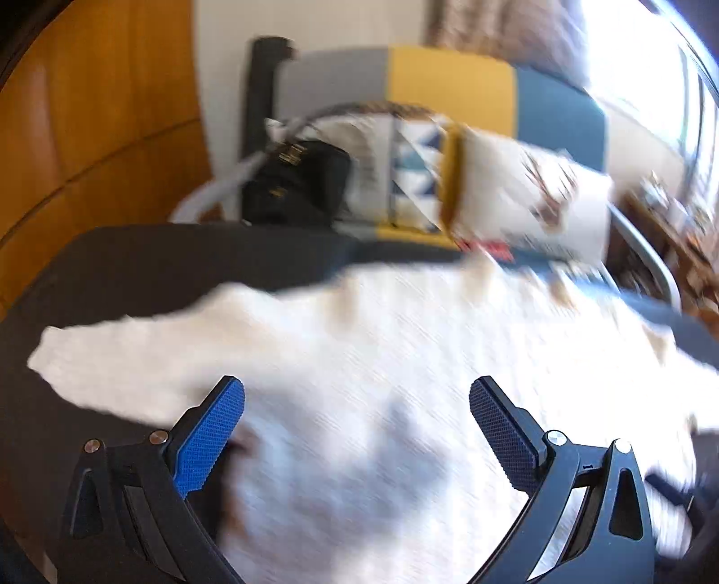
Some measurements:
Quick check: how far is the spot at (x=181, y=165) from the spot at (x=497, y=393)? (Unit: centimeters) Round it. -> 135 centimetres.
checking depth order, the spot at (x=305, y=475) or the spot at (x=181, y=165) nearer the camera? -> The spot at (x=305, y=475).
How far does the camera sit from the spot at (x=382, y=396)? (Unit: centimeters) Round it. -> 18 centimetres.
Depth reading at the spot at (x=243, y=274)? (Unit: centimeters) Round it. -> 30 centimetres.
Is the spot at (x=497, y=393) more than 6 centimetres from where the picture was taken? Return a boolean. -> True
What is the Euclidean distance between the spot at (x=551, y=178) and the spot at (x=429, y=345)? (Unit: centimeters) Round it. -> 66 centimetres.
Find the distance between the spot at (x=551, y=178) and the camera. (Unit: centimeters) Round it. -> 54 centimetres.
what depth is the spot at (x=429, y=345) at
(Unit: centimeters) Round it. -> 21 centimetres.
